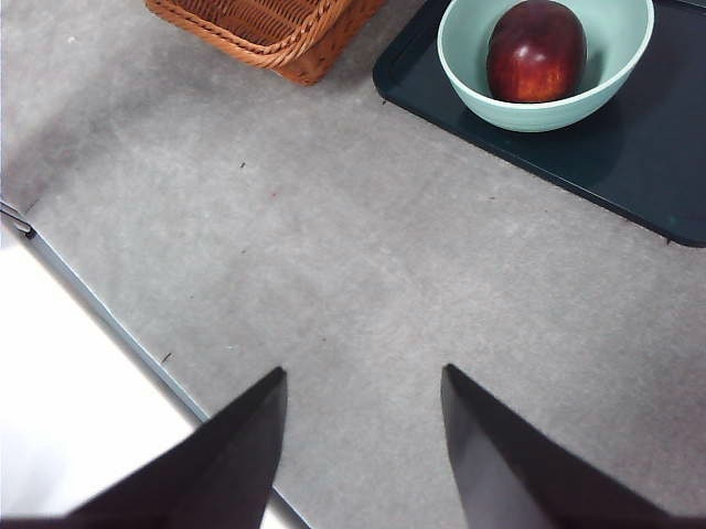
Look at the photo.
How far left or right, up or down, and forward or back must the fingertips move to reach the teal bowl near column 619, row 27? Roughly is fine. Reply in plain English. Answer: Go 6 inches right, 4 inches up and 9 inches forward.
The basket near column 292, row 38 within 6 inches of the fingers' ends? Answer: No.
How far forward of the tool tip is the dark tray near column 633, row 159, along the tool axis? Roughly is fine. Reply in plain English. Answer: It's 8 inches.
Work out whether, in its camera frame, the gripper shifts up or down to point straight at the dark tray. Reply in plain English. Answer: Direction: up.
Compute the lateral displacement of the dark tray from the center of the fingertips. Roughly is fine. Reply in plain English. Answer: 7 inches right.
